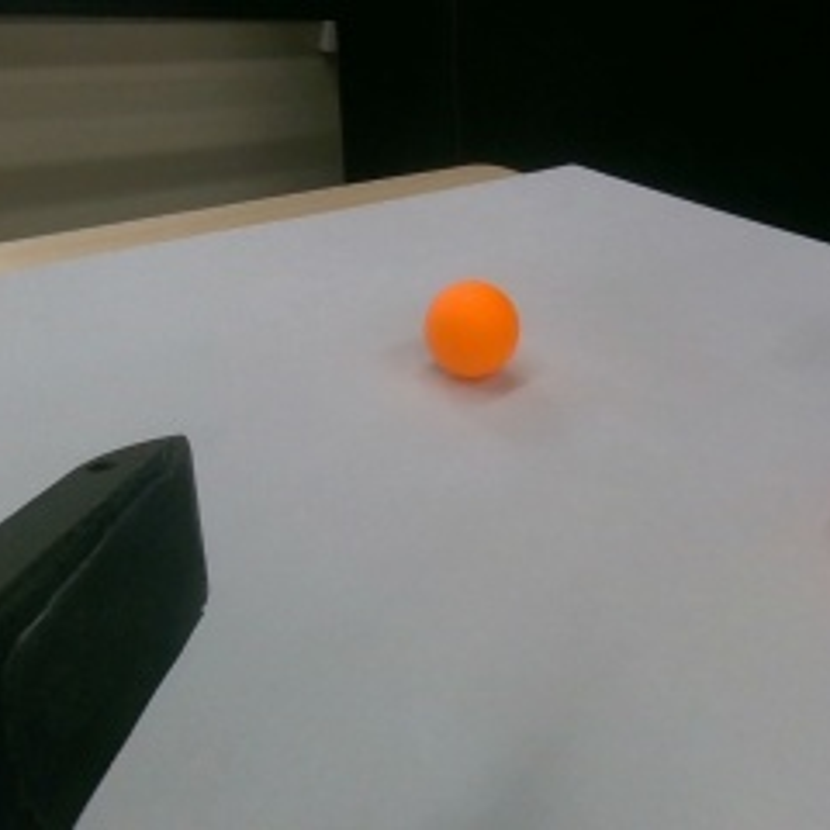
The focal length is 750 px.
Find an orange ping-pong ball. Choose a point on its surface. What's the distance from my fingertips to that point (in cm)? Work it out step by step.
Where the fingertips would meet: pixel (544, 465), depth ≈ 11.4 cm
Orange ping-pong ball: pixel (472, 323), depth ≈ 30.0 cm
Ahead = object depth - fingertip depth = 30.0 - 11.4 = 18.6 cm
Right of the fingertips ≈ -1.3 cm
Down from the fingertips ≈ -4.4 cm
Distance = √(ahead² + right² + down²) = √(18.6² + (-1.3)² + (-4.4)²) = 19.2 cm
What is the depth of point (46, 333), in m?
0.319
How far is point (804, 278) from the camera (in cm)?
47.2
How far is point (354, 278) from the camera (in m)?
0.401
